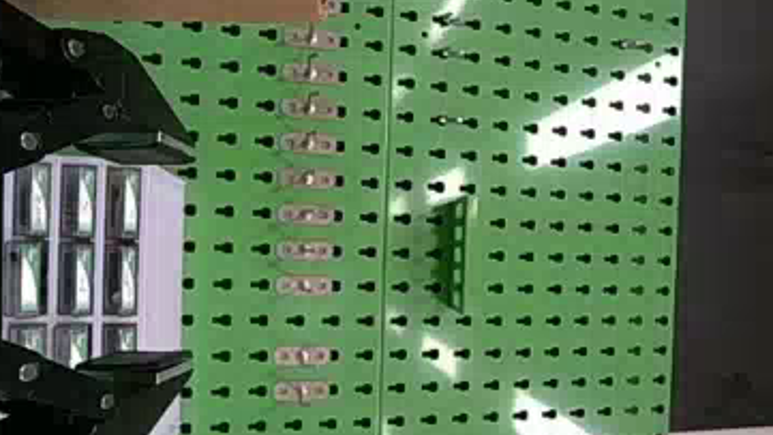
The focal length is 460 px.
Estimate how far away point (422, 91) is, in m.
0.759
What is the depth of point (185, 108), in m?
0.695
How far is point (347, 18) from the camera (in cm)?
73.6
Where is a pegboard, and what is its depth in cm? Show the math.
Location: (493, 318)
Opposite edges: (187, 252), (673, 252)
Apparent size = 673 − 187 = 486 px
Actual size ≈ 84.0 cm
Distance from the camera = focal length × actual size ÷ apparent size = 460 × 84.0 ÷ 486 = 79.5 cm
